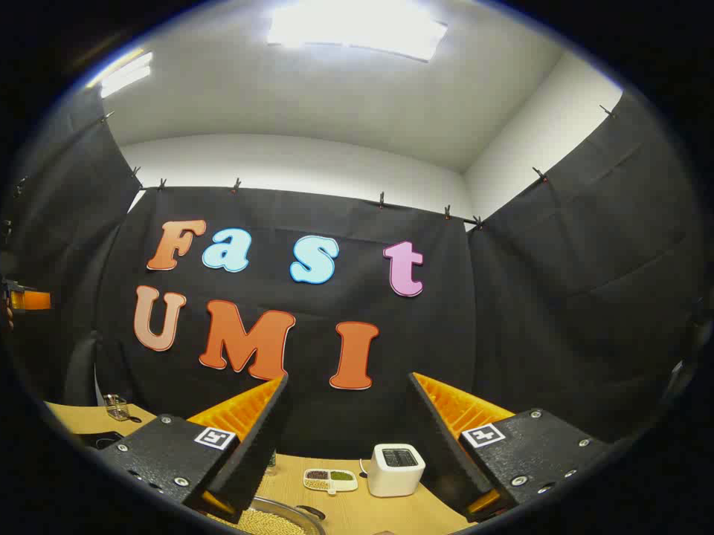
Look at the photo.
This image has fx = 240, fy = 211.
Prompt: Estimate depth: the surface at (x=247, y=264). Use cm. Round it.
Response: Looks like 86 centimetres.

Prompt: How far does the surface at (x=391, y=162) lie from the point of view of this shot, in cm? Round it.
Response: The camera is 236 centimetres from the surface at (x=391, y=162).

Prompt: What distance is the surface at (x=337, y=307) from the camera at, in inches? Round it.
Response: Roughly 37 inches.

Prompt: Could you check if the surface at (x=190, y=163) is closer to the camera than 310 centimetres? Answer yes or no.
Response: Yes

